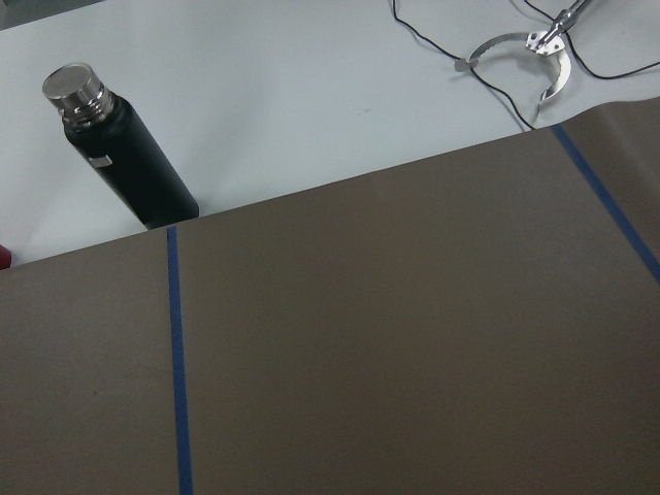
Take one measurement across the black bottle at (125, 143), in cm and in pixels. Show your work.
Actual size ≈ 6.3 cm
Opposite edges: (95, 170), (145, 126)
Size in pixels = √((145 − 95)² + (170 − 126)²) = 67 px
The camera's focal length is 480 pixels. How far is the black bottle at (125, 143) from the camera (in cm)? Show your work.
Depth = focal length × actual size ÷ size in pixels = 480 × 6.3 ÷ 67 = 45.1 cm
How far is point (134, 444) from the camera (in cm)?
37.5
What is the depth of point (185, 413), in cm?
37.8
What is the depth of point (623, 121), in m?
0.42
